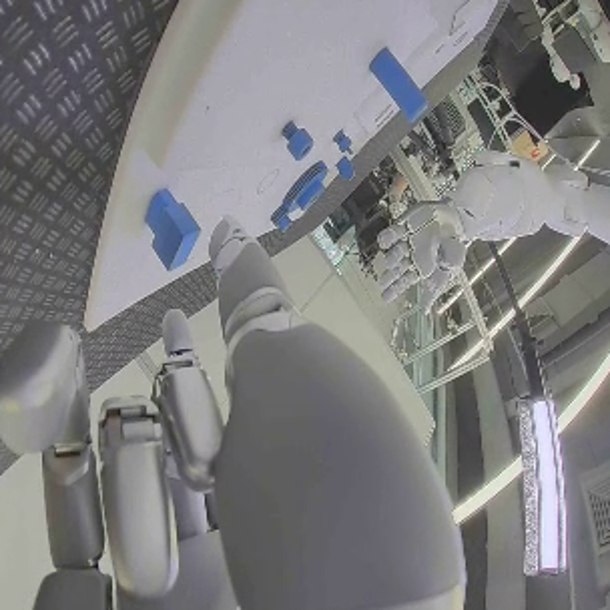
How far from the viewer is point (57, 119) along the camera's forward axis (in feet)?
0.171

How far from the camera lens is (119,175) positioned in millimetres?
87

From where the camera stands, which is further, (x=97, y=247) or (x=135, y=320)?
(x=135, y=320)

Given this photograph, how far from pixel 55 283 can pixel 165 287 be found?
5.25 inches

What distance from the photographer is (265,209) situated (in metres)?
0.285

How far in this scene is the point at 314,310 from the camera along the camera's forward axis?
155.3 cm

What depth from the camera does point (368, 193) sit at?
206.5cm

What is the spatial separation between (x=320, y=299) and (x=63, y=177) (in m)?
1.527

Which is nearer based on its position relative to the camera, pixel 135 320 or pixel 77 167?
pixel 77 167

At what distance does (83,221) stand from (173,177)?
0.145 ft

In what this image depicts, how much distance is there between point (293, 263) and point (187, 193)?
56.06 inches

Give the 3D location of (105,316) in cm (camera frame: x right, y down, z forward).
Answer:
(-13.5, 0.1, 15.3)

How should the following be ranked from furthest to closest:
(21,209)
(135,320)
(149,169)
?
(135,320) → (149,169) → (21,209)

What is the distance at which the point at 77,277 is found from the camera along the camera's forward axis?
0.108m

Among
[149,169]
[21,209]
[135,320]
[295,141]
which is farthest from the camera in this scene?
[135,320]

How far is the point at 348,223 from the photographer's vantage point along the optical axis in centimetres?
222.9

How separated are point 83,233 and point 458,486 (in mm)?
3267

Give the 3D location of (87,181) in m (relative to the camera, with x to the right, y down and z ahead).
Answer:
(-0.078, -0.042, 0.079)

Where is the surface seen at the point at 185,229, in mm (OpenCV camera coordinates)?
(-53, -29, 115)

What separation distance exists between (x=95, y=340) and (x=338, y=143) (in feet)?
0.871

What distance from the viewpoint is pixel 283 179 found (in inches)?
9.81

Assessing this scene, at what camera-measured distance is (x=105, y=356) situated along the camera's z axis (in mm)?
209
